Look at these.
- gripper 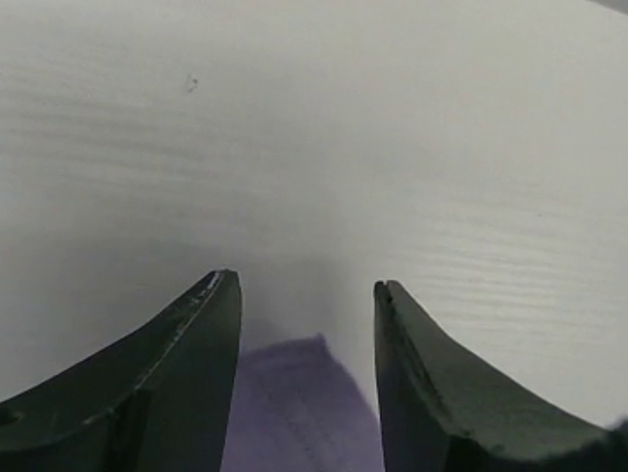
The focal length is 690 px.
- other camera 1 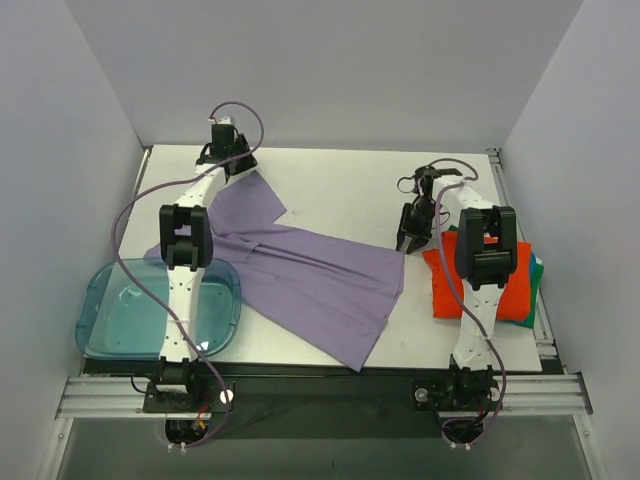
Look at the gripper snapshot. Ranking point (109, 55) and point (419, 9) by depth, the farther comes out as point (419, 9).
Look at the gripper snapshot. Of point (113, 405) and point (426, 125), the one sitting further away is point (426, 125).
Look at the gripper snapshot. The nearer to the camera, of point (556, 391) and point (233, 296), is point (233, 296).
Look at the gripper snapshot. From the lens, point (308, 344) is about 17.4 centimetres away.
